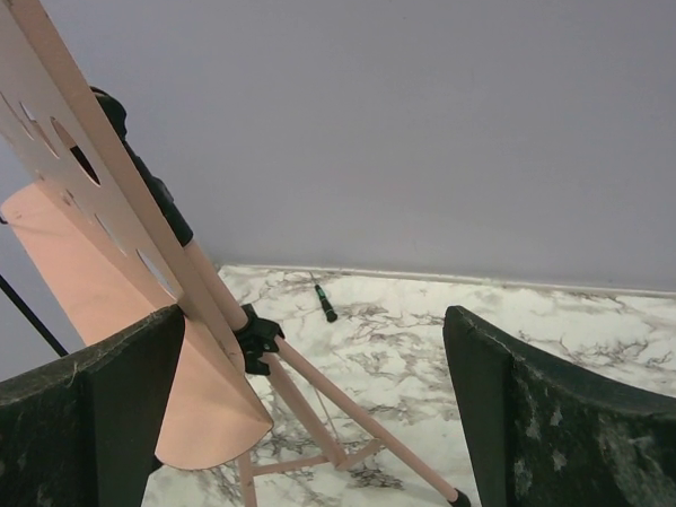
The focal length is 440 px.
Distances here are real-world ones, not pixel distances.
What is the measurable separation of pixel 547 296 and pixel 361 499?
0.382 meters

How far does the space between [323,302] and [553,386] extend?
0.717 metres

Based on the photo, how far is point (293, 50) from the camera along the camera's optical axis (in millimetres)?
570

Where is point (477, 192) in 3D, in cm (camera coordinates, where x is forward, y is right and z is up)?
(61.2, 19.3, 8.4)

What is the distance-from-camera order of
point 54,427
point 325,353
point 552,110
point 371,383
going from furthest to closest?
1. point 325,353
2. point 371,383
3. point 552,110
4. point 54,427

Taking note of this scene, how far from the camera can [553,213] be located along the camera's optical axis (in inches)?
23.14

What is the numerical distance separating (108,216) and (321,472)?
525 mm

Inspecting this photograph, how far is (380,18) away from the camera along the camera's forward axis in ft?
1.636

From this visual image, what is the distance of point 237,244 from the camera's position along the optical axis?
95.3cm

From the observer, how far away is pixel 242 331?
0.373 metres

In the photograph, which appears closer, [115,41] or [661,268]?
[661,268]

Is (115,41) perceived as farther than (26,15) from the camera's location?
Yes

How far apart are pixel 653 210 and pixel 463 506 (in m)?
0.411

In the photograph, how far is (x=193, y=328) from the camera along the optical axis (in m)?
0.151

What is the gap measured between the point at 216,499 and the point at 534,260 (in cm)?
56.8

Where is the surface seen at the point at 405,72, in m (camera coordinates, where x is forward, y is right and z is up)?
(0.531, 0.081, 0.216)

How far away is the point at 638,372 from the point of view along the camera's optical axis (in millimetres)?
524

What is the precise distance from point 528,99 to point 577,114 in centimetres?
5.4

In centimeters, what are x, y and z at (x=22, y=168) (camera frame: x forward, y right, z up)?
(69.5, -50.5, 13.5)

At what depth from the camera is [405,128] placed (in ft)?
1.921

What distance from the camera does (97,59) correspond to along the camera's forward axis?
2.365 ft

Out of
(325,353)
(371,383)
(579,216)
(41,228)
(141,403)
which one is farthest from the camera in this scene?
(325,353)
